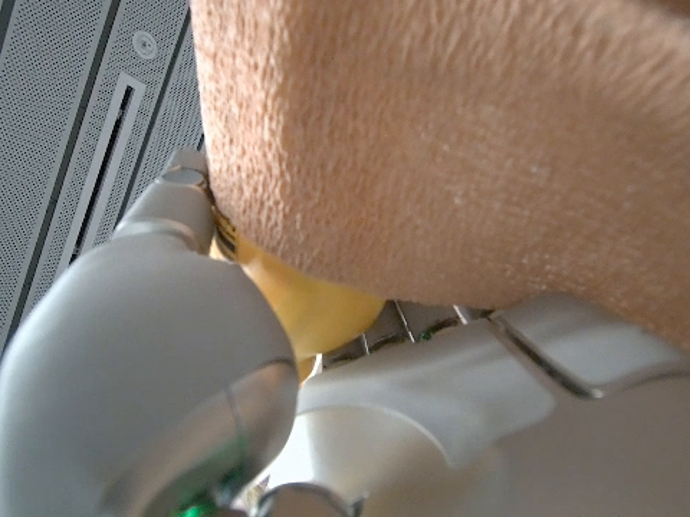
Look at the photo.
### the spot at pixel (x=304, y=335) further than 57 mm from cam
yes

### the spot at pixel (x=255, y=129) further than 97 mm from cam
no

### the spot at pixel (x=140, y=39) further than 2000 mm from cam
no

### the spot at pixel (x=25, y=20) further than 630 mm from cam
yes

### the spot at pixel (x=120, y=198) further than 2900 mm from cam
no

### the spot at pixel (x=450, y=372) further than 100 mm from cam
no

